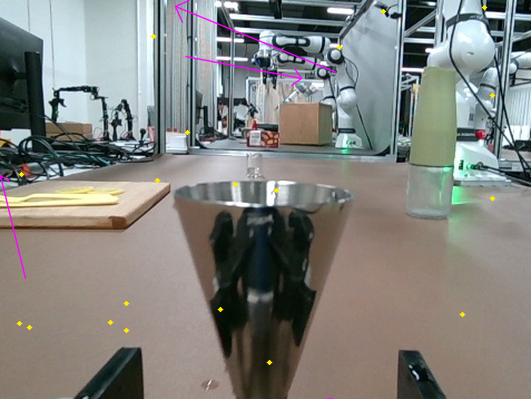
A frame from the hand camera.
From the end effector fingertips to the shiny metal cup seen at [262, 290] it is 4.7 cm.
